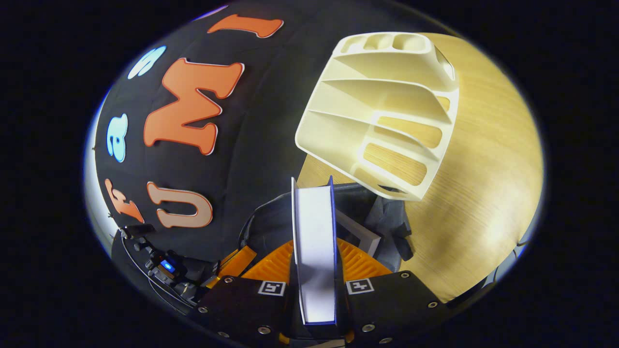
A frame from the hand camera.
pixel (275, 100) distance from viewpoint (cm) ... 46.7
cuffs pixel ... no cuffs in this image
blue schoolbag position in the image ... not in this picture
